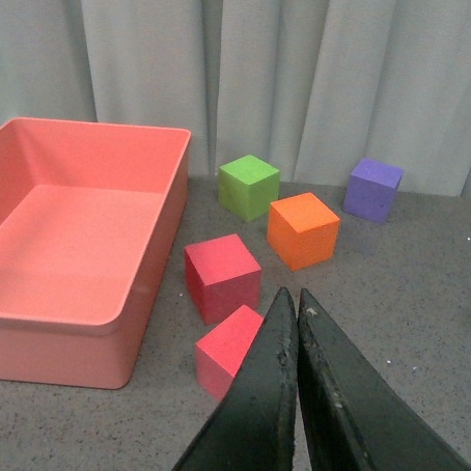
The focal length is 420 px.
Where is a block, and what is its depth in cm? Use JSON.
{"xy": [302, 232], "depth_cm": 45.8}
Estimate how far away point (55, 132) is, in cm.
55.6
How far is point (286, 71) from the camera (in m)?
0.57
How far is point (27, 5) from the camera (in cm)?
52.6
